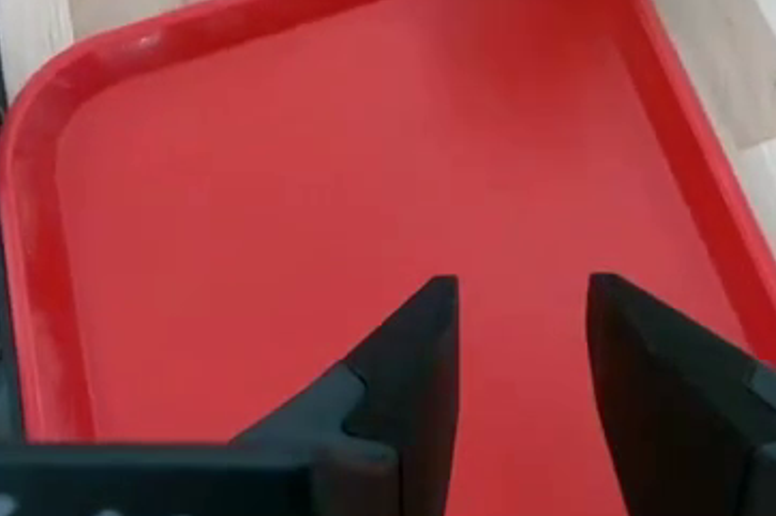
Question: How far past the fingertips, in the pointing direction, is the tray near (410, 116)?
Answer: Close to 26.3 centimeters.

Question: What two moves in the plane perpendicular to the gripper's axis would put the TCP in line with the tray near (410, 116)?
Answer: The gripper should go 3.3 centimeters to the left and 4.1 centimeters down.

